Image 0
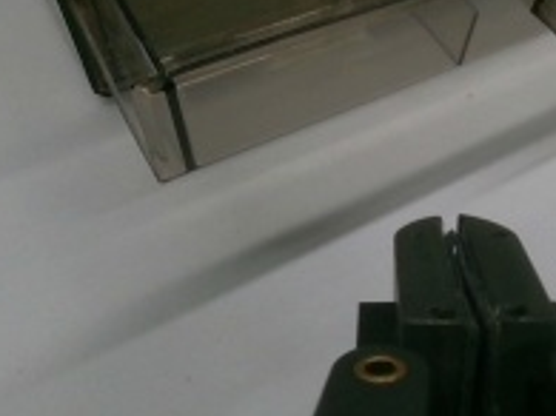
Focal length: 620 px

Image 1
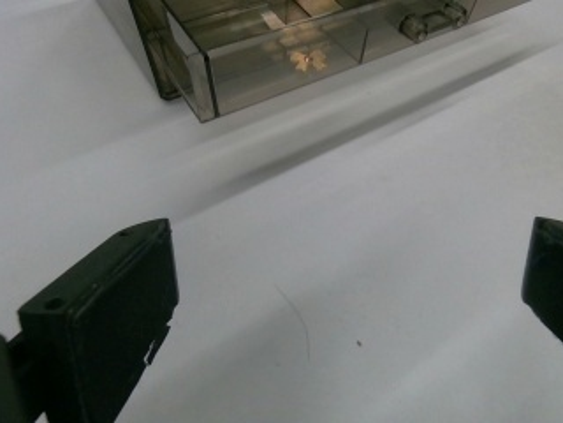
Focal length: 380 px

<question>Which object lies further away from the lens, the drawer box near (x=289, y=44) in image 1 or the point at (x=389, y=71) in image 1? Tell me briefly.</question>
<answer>The point at (x=389, y=71) in image 1, I'd say.</answer>
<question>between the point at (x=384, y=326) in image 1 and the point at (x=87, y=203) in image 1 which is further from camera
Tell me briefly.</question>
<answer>I'd go with the point at (x=87, y=203) in image 1.</answer>
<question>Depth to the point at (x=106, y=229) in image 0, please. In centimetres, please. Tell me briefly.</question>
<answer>Roughly 17.4 centimetres from the viewpoint.</answer>
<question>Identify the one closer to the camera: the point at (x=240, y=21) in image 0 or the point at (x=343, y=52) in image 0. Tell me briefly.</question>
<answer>The point at (x=343, y=52) in image 0 is nearer the lens.</answer>
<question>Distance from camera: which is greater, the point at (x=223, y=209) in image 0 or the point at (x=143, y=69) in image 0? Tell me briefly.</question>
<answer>The point at (x=223, y=209) in image 0 is the more distant one.</answer>
